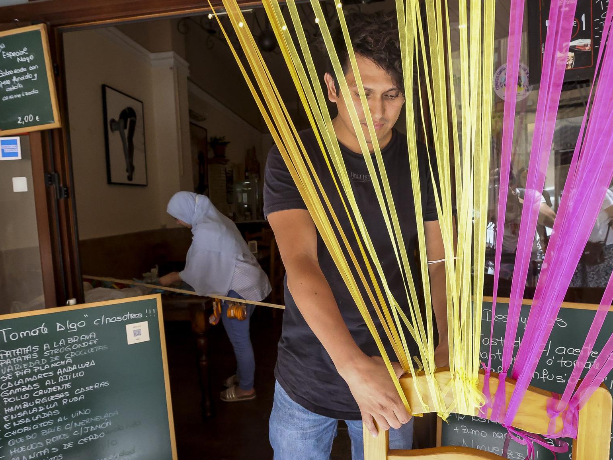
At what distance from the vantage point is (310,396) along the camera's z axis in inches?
40.8

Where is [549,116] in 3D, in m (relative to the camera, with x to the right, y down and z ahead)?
(0.24, -0.11, 0.38)

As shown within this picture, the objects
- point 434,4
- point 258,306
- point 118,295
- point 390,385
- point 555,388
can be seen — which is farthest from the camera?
point 258,306

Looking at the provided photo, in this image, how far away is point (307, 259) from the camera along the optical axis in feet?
2.56

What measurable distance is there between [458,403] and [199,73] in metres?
5.48

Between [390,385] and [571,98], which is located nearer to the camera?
[390,385]

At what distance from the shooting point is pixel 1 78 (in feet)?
5.79

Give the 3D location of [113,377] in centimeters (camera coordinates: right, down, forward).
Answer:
(-79, 61, 169)

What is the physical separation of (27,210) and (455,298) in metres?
2.07

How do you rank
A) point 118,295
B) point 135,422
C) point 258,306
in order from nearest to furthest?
1. point 135,422
2. point 118,295
3. point 258,306

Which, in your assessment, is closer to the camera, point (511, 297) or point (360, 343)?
point (511, 297)

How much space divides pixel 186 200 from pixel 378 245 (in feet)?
6.52

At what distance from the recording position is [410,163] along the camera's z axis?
0.41 metres

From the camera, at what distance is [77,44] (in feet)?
10.2

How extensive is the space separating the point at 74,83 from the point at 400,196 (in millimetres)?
3091

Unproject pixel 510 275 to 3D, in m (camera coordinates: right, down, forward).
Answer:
(0.85, 0.19, 1.59)

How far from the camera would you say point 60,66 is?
1.82m

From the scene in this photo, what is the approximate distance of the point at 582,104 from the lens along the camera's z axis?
4.55 feet

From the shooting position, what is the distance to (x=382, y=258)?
3.31 feet

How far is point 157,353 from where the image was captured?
1746mm

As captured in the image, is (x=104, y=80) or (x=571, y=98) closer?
(x=571, y=98)

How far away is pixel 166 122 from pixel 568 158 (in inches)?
160

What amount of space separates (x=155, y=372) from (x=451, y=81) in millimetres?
1727
